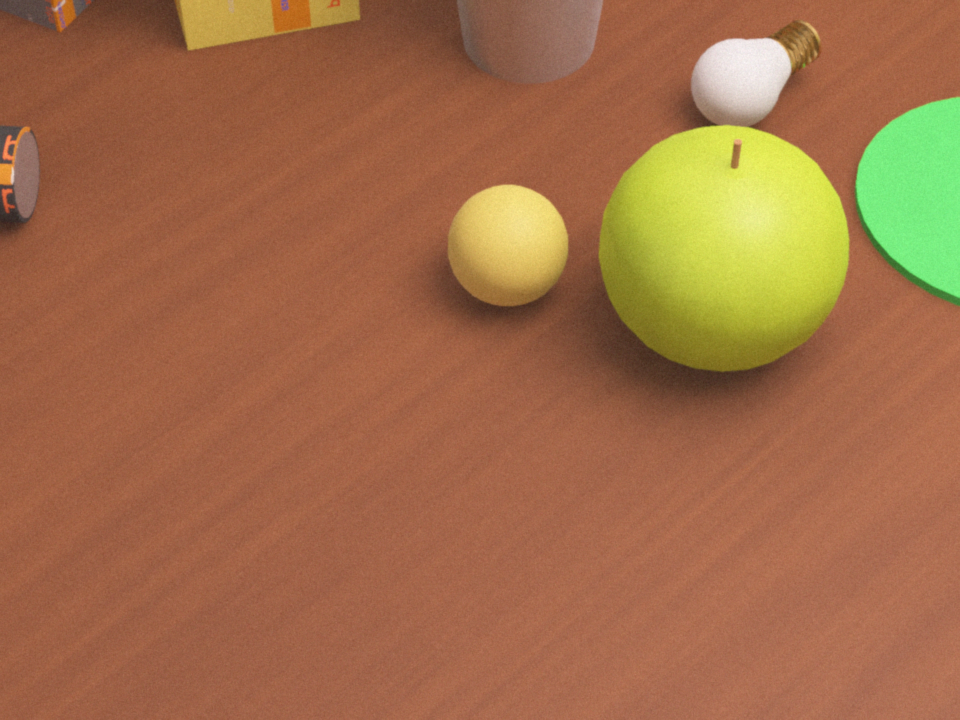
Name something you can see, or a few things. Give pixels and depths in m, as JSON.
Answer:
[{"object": "bulb", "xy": [751, 73], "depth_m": 0.669}]

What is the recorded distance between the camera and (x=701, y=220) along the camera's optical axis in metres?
0.568

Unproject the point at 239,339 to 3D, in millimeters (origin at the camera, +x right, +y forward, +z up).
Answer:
(-79, 628, 7)

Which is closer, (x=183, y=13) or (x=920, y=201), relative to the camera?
(x=920, y=201)

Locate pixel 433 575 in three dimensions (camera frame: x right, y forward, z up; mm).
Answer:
(-14, 568, -64)

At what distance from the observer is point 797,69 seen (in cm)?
69.4

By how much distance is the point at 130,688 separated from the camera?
54.4 centimetres

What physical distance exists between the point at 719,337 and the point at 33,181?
249 mm

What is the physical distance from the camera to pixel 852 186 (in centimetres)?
67.3

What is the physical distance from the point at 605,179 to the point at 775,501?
14.8 cm

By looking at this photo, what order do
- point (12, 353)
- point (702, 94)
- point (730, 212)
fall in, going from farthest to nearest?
1. point (702, 94)
2. point (12, 353)
3. point (730, 212)

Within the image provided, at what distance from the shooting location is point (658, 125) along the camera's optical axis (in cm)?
69.3

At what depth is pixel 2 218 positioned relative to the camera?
64.9cm

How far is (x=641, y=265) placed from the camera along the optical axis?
22.76 inches

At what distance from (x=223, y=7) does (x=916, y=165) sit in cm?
26.0

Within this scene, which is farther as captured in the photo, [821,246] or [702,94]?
[702,94]

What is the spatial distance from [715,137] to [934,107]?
0.142 meters

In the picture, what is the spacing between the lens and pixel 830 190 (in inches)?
23.15
